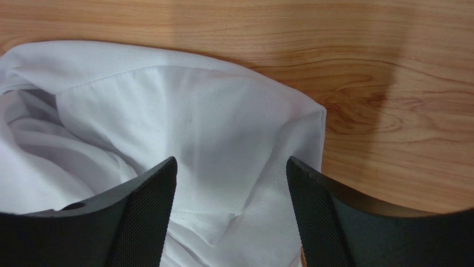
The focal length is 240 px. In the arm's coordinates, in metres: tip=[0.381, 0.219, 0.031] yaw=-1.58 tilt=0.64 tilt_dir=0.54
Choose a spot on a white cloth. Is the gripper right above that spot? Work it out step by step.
White cloth: at (222, 128)
Where the gripper would land: (234, 158)
Offset right in the picture ≈ -0.007 m
Offset up in the picture ≈ 0.019 m
Picture right, in the arm's axes = (cos(yaw), sin(yaw)) = (cos(-1.58), sin(-1.58)) = (-0.009, -1.000)
Picture up, in the arm's axes = (-sin(yaw), cos(yaw)) = (1.000, -0.009)
Move = offset right * picture right + offset up * picture up = -0.007 * (-0.009, -1.000) + 0.019 * (1.000, -0.009) = (0.019, 0.007) m
Target = tip + move = (0.381, 0.219) + (0.019, 0.007) = (0.400, 0.226) m
Distance to move = sqrt(0.019^2 + 0.007^2) = 0.02025 m
Lined up (within 0.02 m)? 0.02025 >= 0.02, so no
